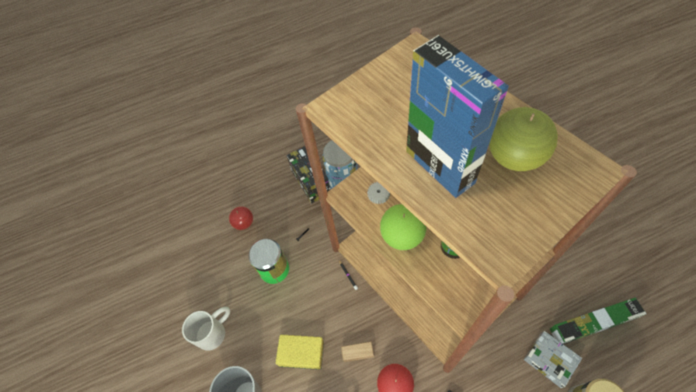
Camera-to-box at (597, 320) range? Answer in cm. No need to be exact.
90 cm
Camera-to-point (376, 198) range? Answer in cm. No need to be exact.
82 cm
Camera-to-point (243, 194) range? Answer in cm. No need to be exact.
118 cm
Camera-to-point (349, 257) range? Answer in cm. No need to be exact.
105 cm
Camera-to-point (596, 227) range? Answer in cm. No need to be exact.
105 cm
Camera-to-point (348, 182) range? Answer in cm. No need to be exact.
86 cm
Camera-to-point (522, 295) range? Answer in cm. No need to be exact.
95 cm
